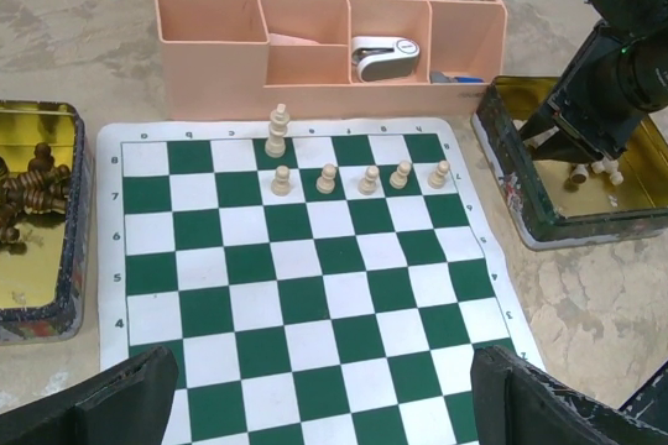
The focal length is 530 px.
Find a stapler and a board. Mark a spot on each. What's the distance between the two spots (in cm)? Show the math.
Stapler: pixel (384, 56), depth: about 49.6 cm
Board: pixel (322, 300), depth: about 42.0 cm
Gap in the image plane: about 23.0 cm
Depth gap = 49.6 - 42.0 = 7.6 cm
Distance = sqrt(gap in the image plane^2 + depth gap^2) = sqrt(23.0^2 + 7.6^2) = 24.2 cm
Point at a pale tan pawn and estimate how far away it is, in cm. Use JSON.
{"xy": [325, 182], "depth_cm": 46.8}
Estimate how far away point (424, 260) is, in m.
0.46
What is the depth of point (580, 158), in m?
0.48
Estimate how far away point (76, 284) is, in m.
0.36
